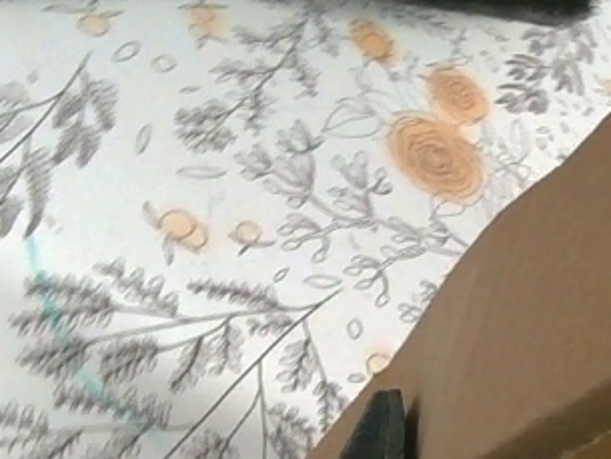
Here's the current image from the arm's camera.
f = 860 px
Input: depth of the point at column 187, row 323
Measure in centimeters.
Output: 23.1 cm
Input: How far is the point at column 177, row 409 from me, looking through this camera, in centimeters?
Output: 21.5 cm
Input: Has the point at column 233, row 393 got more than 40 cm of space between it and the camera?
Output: no
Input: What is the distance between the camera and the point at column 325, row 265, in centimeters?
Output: 26.1 cm
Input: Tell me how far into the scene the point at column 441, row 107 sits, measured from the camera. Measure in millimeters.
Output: 332 mm
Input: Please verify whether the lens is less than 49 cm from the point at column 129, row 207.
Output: yes
